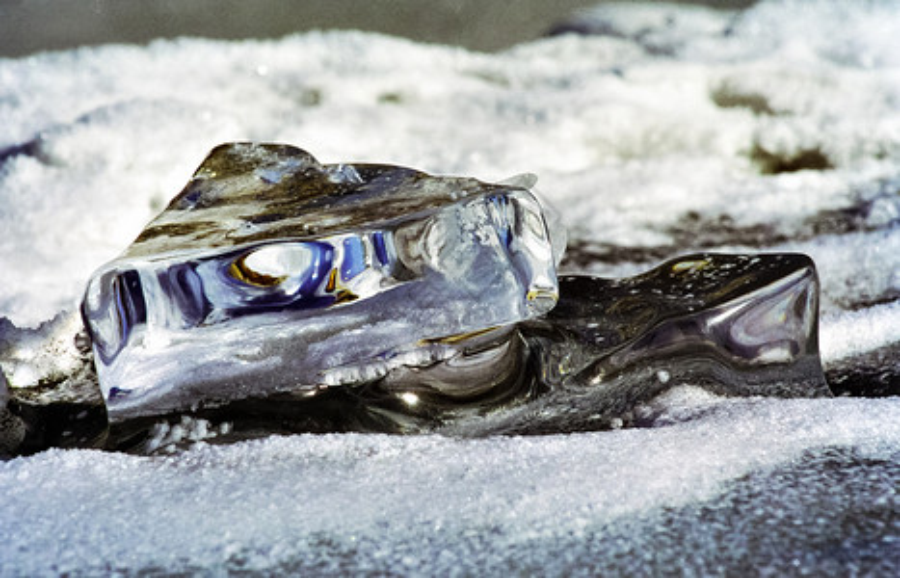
point (297, 309) distance from lens	66 cm.
the large clear ice chunk at (311, 278) distance from lens	66 cm.
the ice shard at (581, 359) depth (from camera)	68 cm.
the ice shard at (581, 359) → the large clear ice chunk at (311, 278) length	12 cm.
